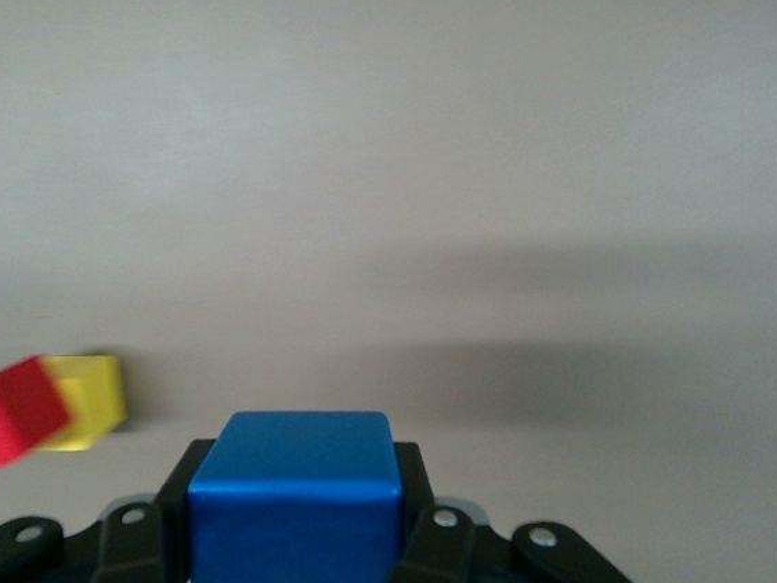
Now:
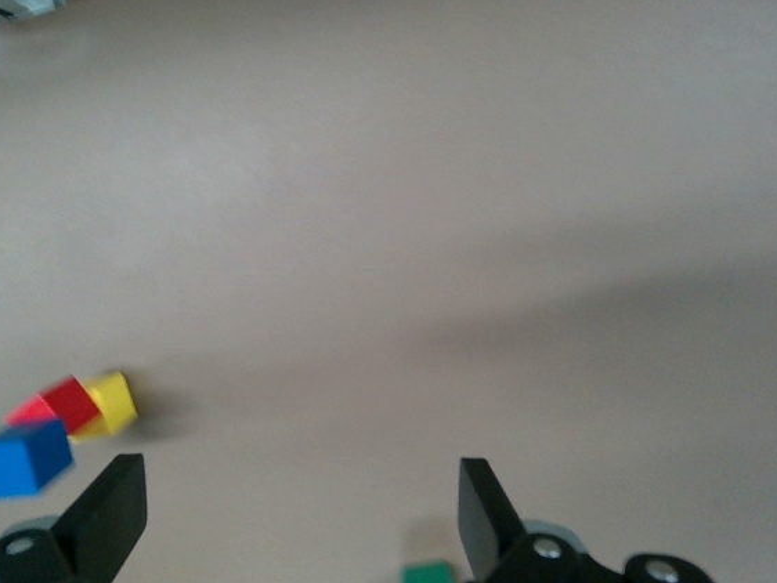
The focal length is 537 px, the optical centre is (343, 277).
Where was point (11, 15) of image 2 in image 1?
out of view
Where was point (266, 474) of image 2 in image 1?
hidden
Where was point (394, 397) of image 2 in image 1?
[509, 464]
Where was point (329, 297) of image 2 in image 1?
[451, 304]
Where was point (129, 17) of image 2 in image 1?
out of view
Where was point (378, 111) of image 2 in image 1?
[601, 36]
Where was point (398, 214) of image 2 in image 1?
[589, 202]
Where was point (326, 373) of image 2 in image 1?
[418, 413]
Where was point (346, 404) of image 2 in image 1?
[435, 461]
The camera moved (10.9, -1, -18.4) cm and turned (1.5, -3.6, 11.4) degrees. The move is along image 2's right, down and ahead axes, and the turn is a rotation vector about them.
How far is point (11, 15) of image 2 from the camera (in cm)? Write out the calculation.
In image 1: out of view, so can't triangulate
Depth: about 50.8 cm
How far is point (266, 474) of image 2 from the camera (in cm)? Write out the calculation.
In image 1: hidden, so can't triangulate
Depth: about 57.0 cm
